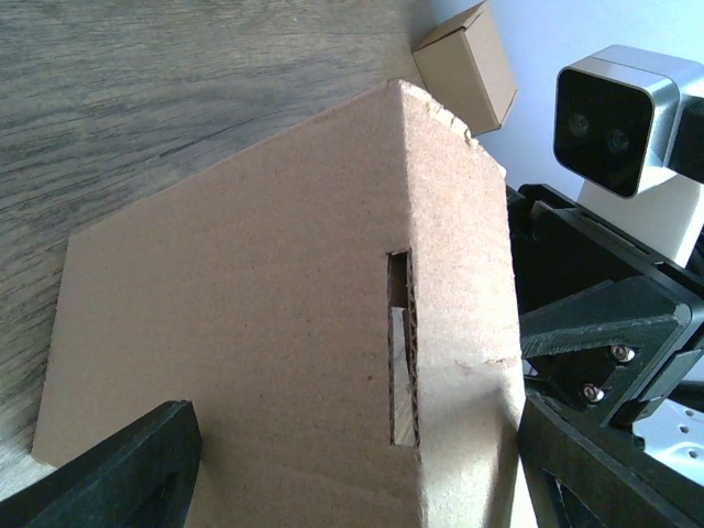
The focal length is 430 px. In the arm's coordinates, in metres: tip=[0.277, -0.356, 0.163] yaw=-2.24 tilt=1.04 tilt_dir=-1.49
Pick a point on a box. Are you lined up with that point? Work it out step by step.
Box: pixel (314, 290)
Going straight down, the gripper lands at: (359, 424)
Error right in the picture ≈ -0.021 m
Error up in the picture ≈ 0.027 m
Picture right, in the arm's axes = (cos(yaw), sin(yaw)) = (cos(-2.24), sin(-2.24)) = (-0.620, -0.784)
Picture up, in the arm's axes = (-sin(yaw), cos(yaw)) = (0.784, -0.620)
Move = error right * picture right + error up * picture up = -0.021 * (-0.620, -0.784) + 0.027 * (0.784, -0.620) = (0.034, 0.000) m
Goal = tip + move = (0.277, -0.356) + (0.034, 0.000) = (0.311, -0.356) m
Length of the move = sqrt(0.034^2 + 0.000^2) = 0.034 m
Lined up (within 0.02 m)? 0.034 >= 0.02, so no
